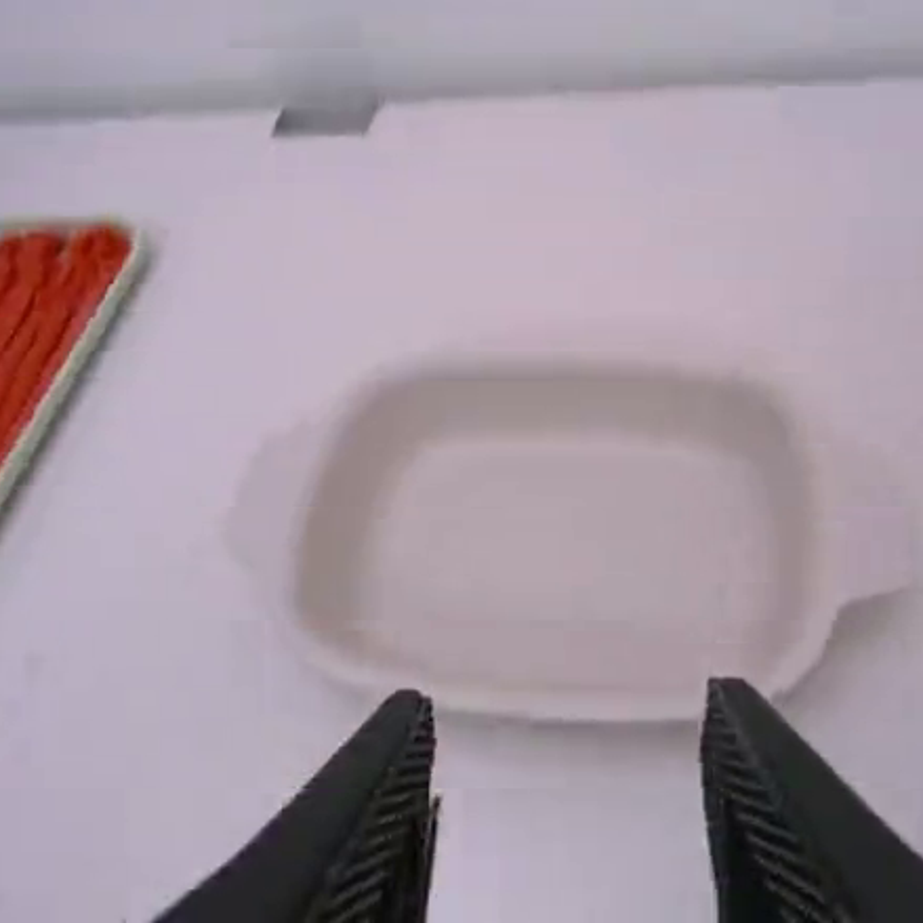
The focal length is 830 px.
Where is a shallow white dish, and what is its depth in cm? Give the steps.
Position in the image: (556, 539)
Endpoints: (288, 529), (902, 552)
Size in pixels = √((902 − 288)² + (552 − 529)²) = 614 px
True size ≈ 22.0 cm
Distance from the camera = focal length × true size / size in pixels = 830 × 22.0 / 614 = 29.7 cm
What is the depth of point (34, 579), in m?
0.344
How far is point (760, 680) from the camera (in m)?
0.258
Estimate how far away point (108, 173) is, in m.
0.520
